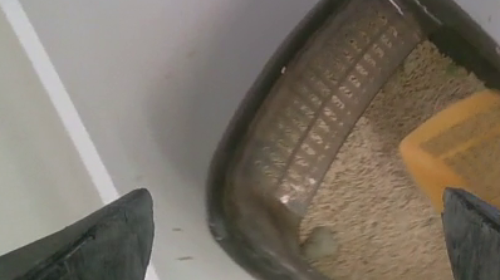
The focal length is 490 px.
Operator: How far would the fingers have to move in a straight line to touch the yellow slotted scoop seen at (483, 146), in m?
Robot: The yellow slotted scoop seen at (483, 146) is 0.234 m away.
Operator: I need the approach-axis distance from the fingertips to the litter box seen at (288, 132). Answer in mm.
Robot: Around 134 mm to go.
